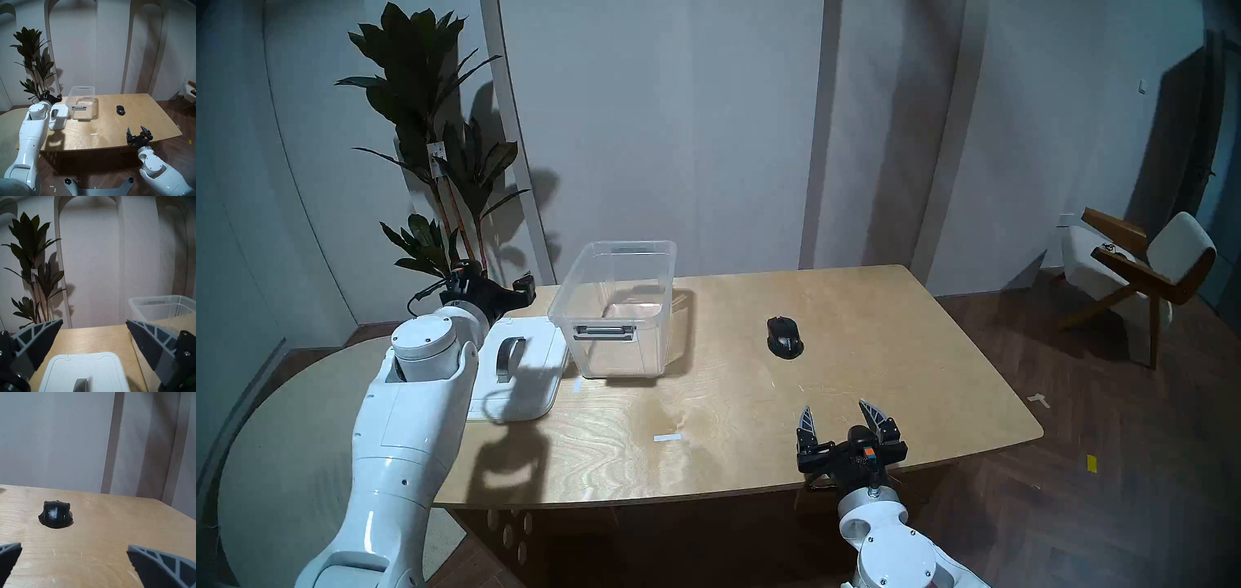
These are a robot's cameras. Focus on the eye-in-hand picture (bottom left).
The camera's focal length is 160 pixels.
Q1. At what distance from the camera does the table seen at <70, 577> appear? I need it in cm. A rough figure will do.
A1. approx. 19cm

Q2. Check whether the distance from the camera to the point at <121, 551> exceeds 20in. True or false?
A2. false

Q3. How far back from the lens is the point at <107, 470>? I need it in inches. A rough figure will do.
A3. approx. 68in

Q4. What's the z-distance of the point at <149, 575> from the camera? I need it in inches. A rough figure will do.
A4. approx. 3in

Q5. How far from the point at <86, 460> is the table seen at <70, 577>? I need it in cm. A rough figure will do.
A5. approx. 131cm

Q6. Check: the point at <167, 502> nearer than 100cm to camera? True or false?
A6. false

